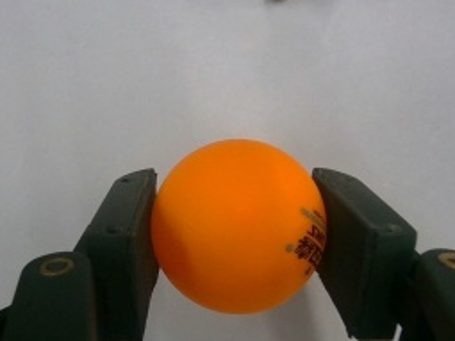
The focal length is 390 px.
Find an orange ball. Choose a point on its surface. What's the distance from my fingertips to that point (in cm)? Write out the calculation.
Where the fingertips would meet: at (237, 231), depth ≈ 11.2 cm
Orange ball: at (239, 209), depth ≈ 8.6 cm
Ahead = object depth − fingertip depth = 8.6 − 11.2 = -2.6 cm
Right of the fingertips ≈ -0.1 cm
Down from the fingertips ≈ -0.6 cm
Total distance = √(ahead² + right² + down²) = √((-2.6)² + (-0.1)² + (-0.6)²) = 2.7 cm
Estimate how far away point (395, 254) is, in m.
0.076
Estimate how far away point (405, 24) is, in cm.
14.1
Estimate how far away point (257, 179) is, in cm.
8.9
